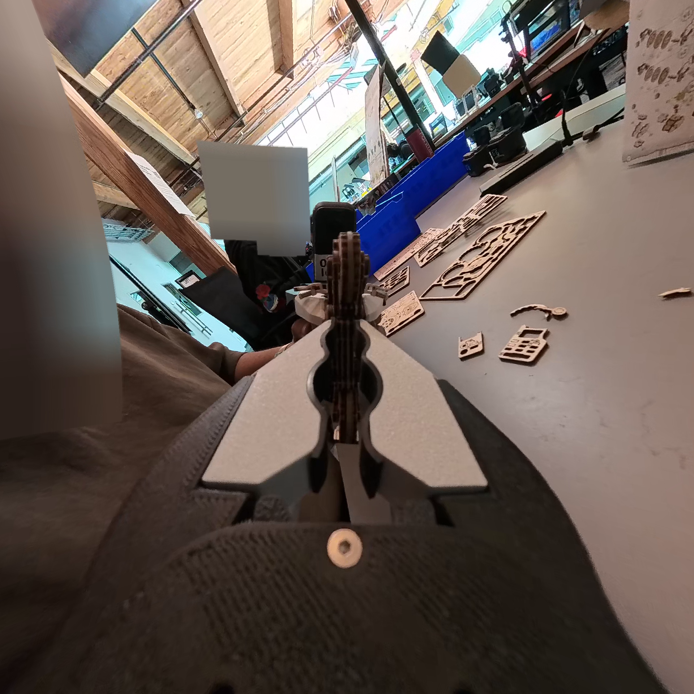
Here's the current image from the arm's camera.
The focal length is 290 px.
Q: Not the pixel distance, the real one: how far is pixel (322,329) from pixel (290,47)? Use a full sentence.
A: Pixel (322,329) and pixel (290,47) sit about 253.9 inches from each other.
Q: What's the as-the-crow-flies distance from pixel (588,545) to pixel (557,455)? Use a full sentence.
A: The direct distance between pixel (588,545) and pixel (557,455) works out to 1.7 inches.
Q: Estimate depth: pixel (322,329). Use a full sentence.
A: The estimated depth of pixel (322,329) from the camera is 4.7 inches.
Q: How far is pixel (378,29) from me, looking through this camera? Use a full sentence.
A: The estimated depth of pixel (378,29) from the camera is 189.0 inches.
